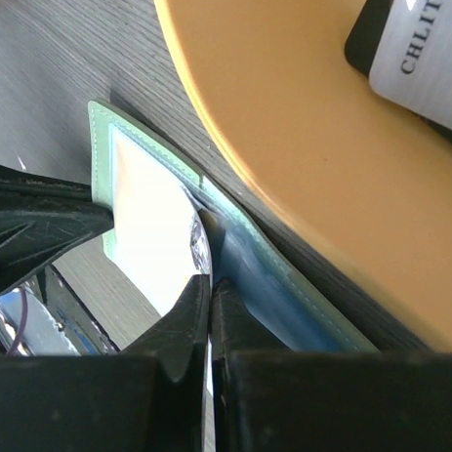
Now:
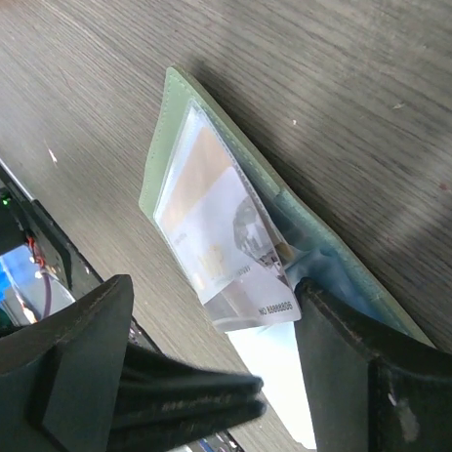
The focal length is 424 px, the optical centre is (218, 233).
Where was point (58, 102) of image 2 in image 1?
[23, 106]
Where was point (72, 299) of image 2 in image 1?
[48, 314]
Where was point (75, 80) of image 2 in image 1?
[37, 82]
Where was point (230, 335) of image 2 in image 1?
hidden
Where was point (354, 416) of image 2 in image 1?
on the gripper
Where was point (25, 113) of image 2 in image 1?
out of view
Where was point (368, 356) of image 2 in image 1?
on the gripper
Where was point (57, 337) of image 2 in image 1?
on the gripper
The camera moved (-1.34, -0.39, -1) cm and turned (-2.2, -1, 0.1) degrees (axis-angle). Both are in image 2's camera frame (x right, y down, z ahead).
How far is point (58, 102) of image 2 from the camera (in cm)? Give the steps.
Match in image 1: (23, 106)
Lens distortion: small
Without the rotation = (23, 106) rotated by (2.2, 1, -0.1) degrees = (29, 89)
Shift in x = 29 − 58 = -29 px
Pixels from centre = 29 − 218 = -189 px
Depth = (focal length × move right − pixels from centre × move ahead) / shift = (424 × (-1.34) − (-189) × (-1)) / (-29) = (-568.16 − 189) / (-29) = -757.16 / (-29) = 26.1 cm
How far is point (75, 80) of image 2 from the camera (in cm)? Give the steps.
Match in image 1: (37, 82)
Lens distortion: small
Without the rotation = (37, 82) rotated by (2.2, 1, -0.1) degrees = (43, 65)
Shift in x = 43 − 75 = -32 px
Pixels from centre = 43 − 218 = -175 px
Depth = (focal length × move right − pixels from centre × move ahead) / shift = (424 × (-1.34) − (-175) × (-1)) / (-32) = (-568.16 − 175) / (-32) = -743.16 / (-32) = 23.2 cm
